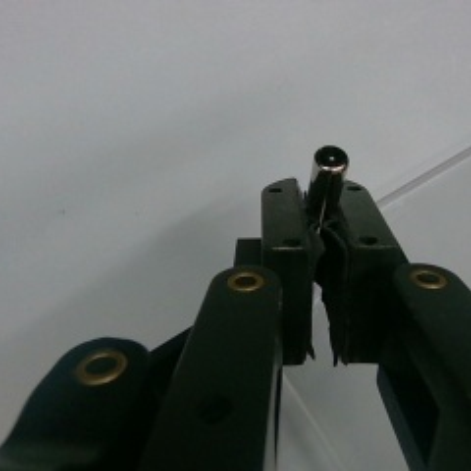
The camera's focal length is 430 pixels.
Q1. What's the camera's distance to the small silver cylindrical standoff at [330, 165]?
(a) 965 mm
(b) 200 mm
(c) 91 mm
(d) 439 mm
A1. (c) 91 mm

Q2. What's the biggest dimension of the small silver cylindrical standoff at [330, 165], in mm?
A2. 17 mm

